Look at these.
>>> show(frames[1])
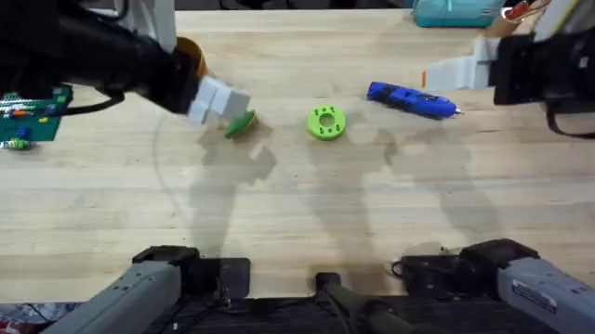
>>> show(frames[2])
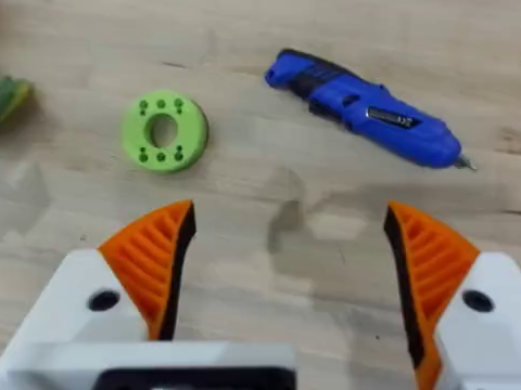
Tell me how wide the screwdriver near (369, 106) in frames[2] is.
~2 inches
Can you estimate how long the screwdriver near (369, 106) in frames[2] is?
~9 inches
